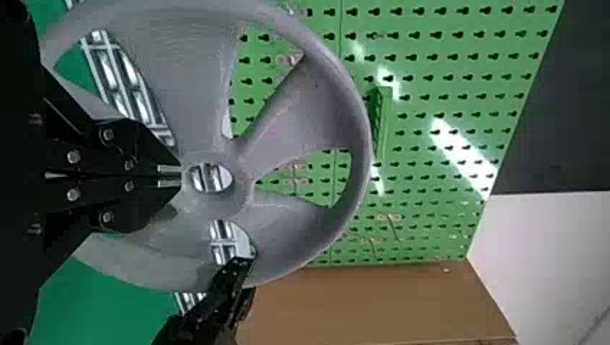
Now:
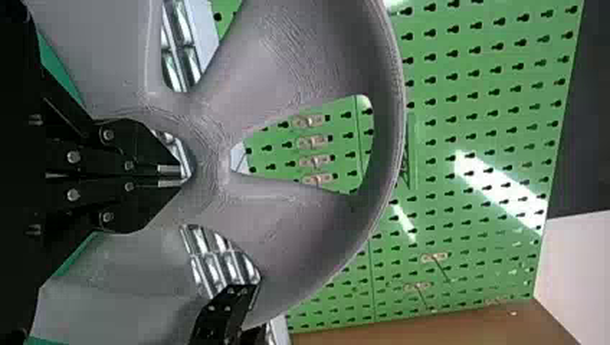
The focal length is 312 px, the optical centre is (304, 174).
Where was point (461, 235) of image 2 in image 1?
[415, 200]
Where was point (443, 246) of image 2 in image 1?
[399, 209]
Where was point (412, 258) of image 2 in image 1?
[369, 215]
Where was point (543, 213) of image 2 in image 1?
[487, 189]
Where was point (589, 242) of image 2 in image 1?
[521, 218]
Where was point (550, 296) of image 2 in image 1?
[480, 259]
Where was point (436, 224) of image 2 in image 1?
[395, 189]
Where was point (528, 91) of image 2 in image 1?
[497, 80]
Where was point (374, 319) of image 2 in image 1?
[329, 264]
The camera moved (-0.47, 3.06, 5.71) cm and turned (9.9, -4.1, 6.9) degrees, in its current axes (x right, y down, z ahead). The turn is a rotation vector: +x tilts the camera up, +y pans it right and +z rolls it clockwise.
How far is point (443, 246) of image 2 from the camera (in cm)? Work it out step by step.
Same point in image 1: (399, 209)
Lens distortion: small
Corrected for the turn = (399, 209) rotated by (-9.9, 4.1, -6.9) degrees = (435, 253)
Parallax in x = 435 - 443 = -8 px, too small to triangulate
Depth ~ 87.7 cm
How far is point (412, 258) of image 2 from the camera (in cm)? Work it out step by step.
Same point in image 1: (369, 215)
Lens distortion: small
Corrected for the turn = (369, 215) rotated by (-9.9, 4.1, -6.9) degrees = (404, 263)
Parallax in x = 404 - 412 = -8 px, too small to triangulate
Depth ~ 89.0 cm
